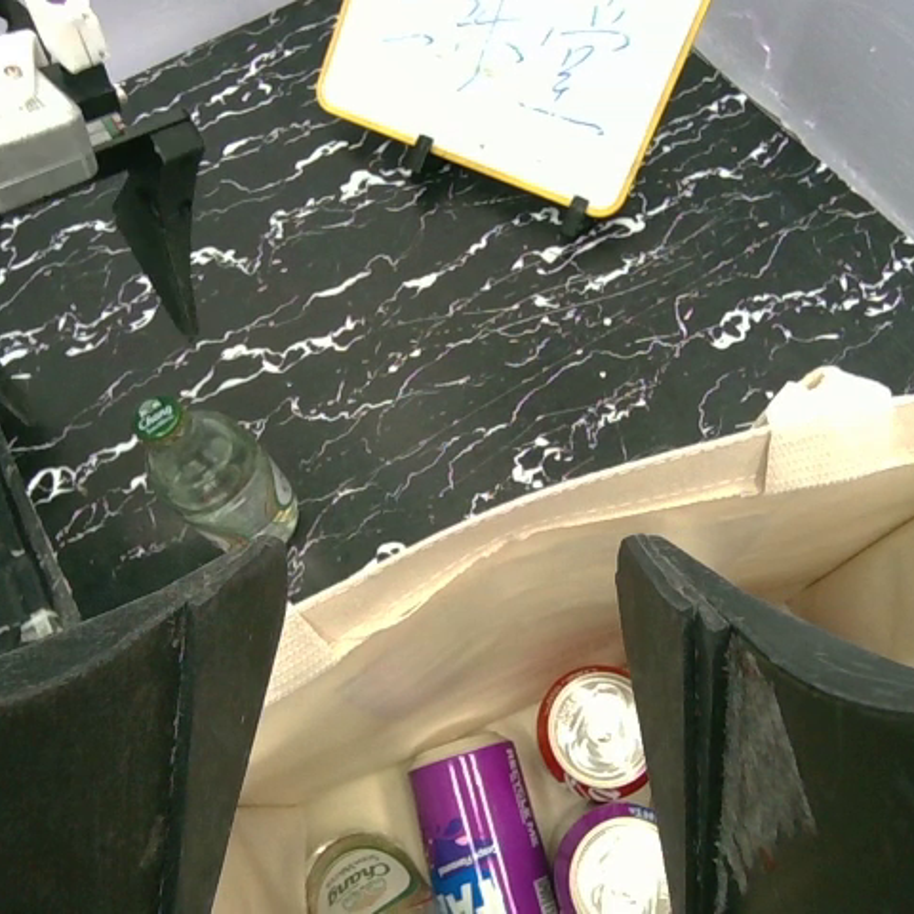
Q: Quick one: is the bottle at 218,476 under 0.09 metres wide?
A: Yes.
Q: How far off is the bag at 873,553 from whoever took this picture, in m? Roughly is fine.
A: 0.35 metres.
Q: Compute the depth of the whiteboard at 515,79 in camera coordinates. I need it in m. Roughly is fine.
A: 0.61 metres.
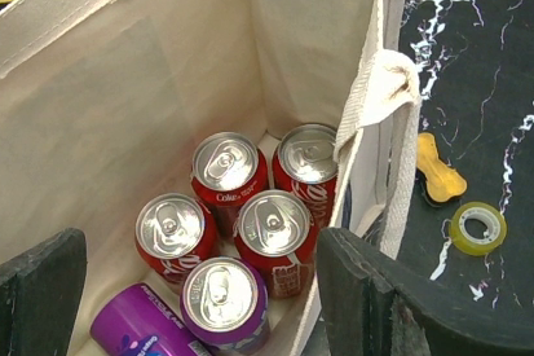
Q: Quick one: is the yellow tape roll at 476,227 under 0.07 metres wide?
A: Yes.
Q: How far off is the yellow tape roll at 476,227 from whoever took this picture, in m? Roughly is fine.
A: 0.48 metres.
